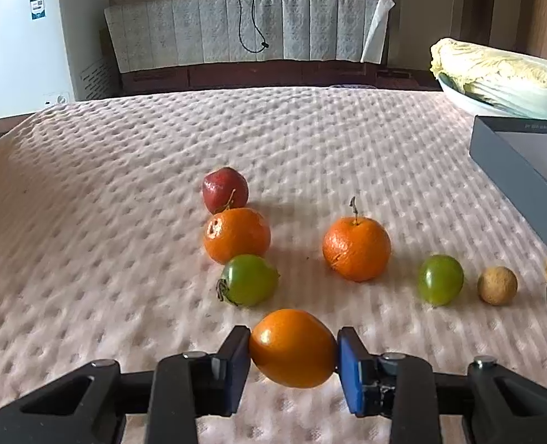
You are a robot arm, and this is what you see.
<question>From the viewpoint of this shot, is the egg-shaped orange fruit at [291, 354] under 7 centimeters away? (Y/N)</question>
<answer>N</answer>
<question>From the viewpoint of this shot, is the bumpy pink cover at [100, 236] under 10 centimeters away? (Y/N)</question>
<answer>N</answer>
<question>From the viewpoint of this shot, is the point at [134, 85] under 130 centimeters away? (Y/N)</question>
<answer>N</answer>
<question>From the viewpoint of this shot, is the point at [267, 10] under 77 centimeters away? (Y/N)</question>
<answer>N</answer>
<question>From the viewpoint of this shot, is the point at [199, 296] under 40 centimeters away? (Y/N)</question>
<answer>Y</answer>
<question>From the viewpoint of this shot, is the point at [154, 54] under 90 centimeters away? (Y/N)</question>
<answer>N</answer>
